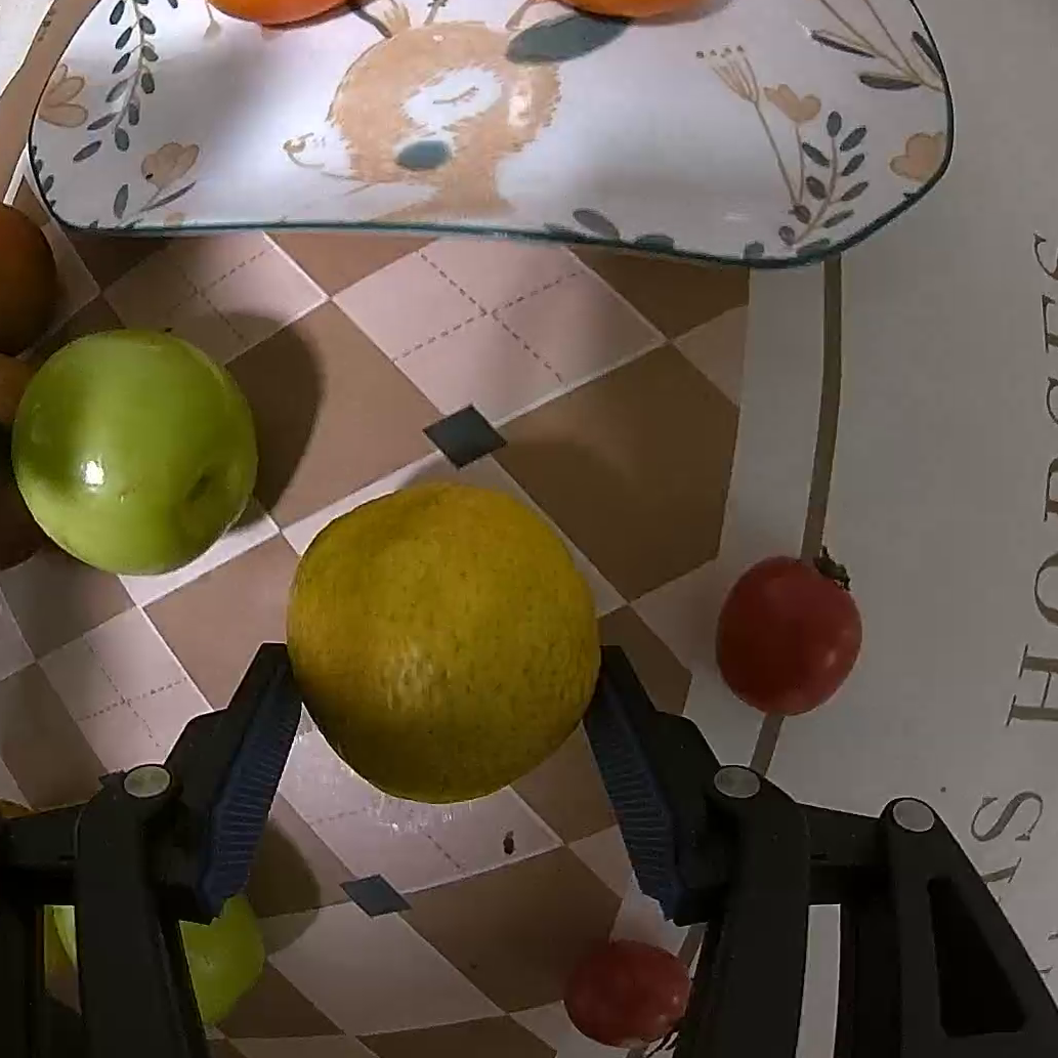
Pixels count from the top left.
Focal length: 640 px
If the green apple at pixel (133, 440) were packed so it is in the same image column as the small red fruit at pixel (788, 625), would that mean pushing it left? -> no
Which side, left or right, should the arm veer to avoid clipping the green apple? -> right
If the gripper were directly over the small red fruit at pixel (788, 625) but should be over the yellow fruit at pixel (440, 625), which way should it shift to correct the error, right or left? -> left
If the patterned tray at pixel (781, 121) were slid sideways to the farther side edge of the photo, which edge would it reach, right or left? -> left
Panning which way, right or left, would be sensible if you want the patterned tray at pixel (781, 121) centred in the shot? -> right
In a top-to-bottom list of what's in the photo, would the green apple be placed after the yellow fruit at pixel (440, 625)? -> no
